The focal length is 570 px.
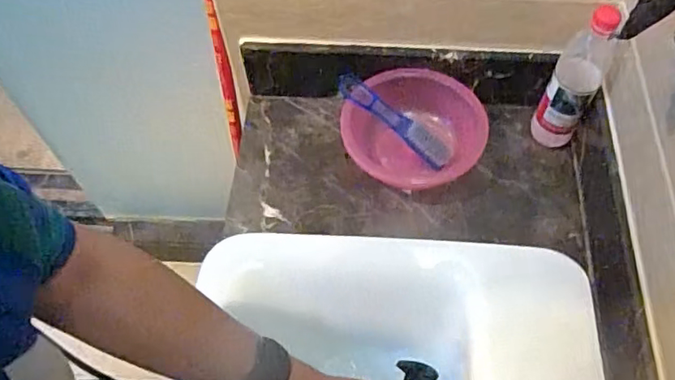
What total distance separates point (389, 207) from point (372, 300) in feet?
0.581

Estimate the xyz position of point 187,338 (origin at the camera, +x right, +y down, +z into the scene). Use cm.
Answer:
(-11.9, 12.0, 45.6)

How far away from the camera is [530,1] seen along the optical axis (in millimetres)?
743

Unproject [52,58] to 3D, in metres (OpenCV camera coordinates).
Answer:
(-0.511, -0.233, 1.082)

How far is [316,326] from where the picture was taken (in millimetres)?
654

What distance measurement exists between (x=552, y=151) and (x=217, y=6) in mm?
512

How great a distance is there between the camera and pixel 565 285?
60.5cm

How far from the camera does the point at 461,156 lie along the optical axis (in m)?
0.764

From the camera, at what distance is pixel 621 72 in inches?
27.86

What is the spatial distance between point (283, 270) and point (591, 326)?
34.7 cm

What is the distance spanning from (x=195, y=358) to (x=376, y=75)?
0.509 m

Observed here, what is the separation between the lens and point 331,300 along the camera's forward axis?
0.658 metres

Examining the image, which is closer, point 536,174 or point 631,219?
point 631,219

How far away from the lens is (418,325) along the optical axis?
2.093 ft

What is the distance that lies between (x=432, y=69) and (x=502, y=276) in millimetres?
339

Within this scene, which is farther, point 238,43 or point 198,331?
point 238,43

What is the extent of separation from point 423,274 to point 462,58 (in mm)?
338

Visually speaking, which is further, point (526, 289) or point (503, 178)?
point (503, 178)

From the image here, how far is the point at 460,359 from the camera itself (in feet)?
2.018

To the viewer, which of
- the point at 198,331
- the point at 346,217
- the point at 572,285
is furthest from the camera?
the point at 346,217

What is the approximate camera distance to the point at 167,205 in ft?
4.501

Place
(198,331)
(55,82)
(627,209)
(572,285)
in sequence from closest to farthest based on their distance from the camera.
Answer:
(198,331)
(572,285)
(627,209)
(55,82)

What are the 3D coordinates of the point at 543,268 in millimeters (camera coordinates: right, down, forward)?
(233, 88, 619)
